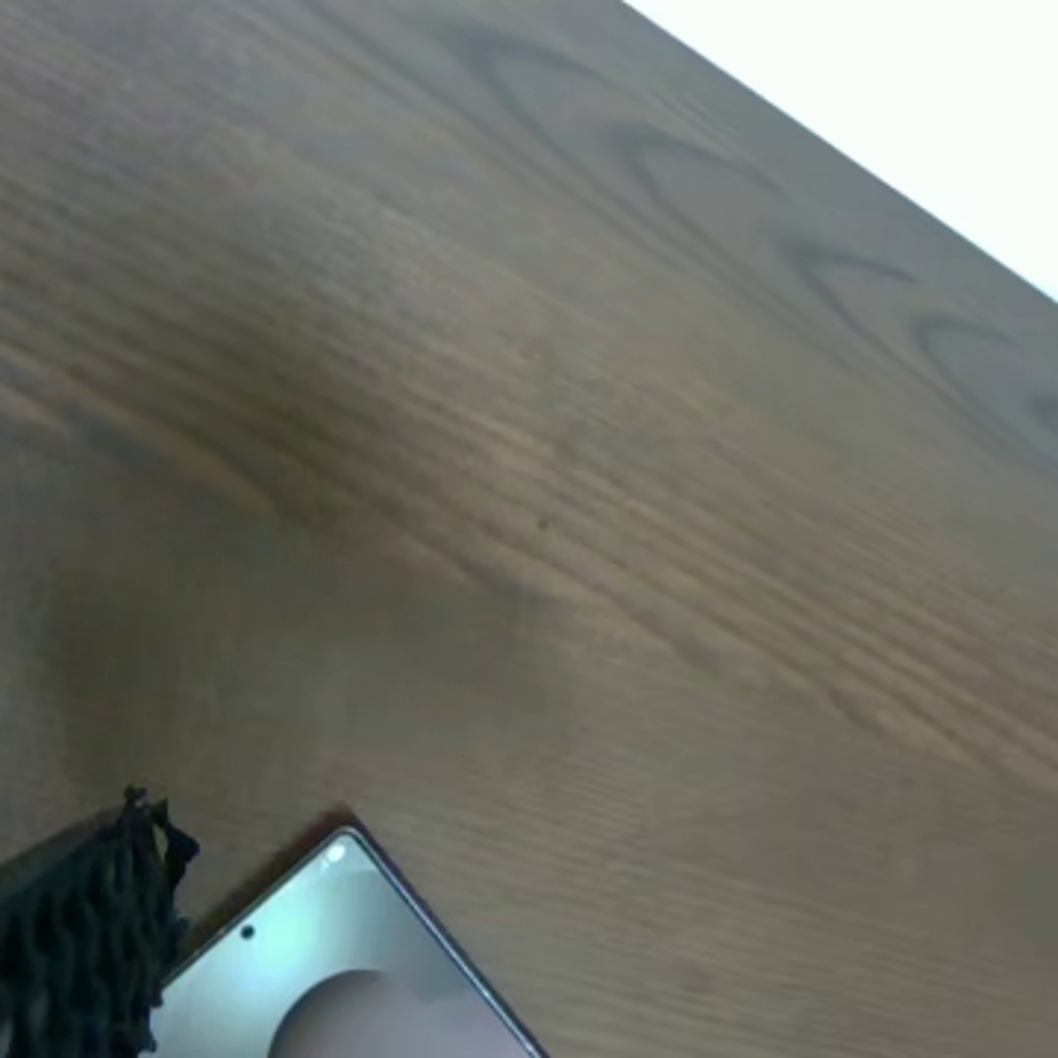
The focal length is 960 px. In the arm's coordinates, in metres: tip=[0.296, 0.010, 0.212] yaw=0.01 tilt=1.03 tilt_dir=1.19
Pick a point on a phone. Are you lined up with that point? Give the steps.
Phone: pixel (336, 974)
Going straight down, the gripper lands at: (214, 945)
Error right in the picture ≈ 0.035 m
Error up in the picture ≈ -0.006 m
Picture right, in the arm's axes = (cos(yaw), sin(yaw)) = (cos(0.01), sin(0.01)) = (1.000, 0.010)
Picture up, in the arm's axes = (-sin(yaw), cos(yaw)) = (-0.010, 1.000)
Move = error right × picture right + error up × picture up = 0.035 × (1.000, 0.010) + (-0.006) × (-0.010, 1.000) = (0.035, -0.006) m
Target = tip + move = (0.296, 0.010) + (0.035, -0.006) = (0.331, 0.004) m
Distance to move = √(0.035² + (-0.006)²) = 0.036 m
Lined up (within 0.02 m)? 0.036 ≥ 0.02, so no
